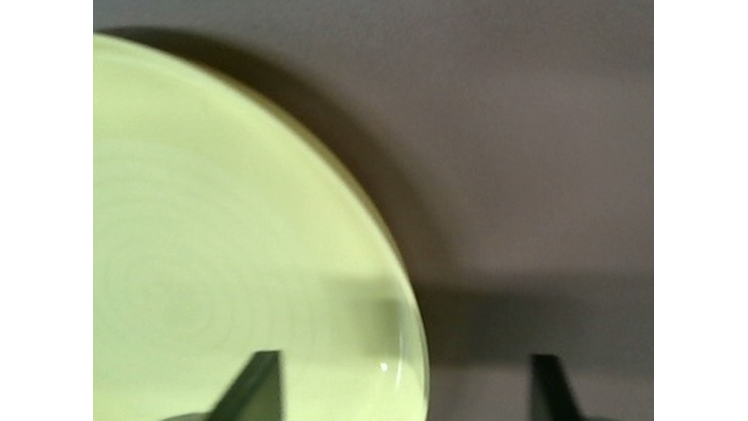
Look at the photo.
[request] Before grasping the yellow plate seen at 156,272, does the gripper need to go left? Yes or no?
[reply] Yes.
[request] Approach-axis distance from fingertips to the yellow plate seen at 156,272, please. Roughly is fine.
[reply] About 3 cm.
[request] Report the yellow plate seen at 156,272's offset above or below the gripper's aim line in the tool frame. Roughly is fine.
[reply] Up 2 cm.
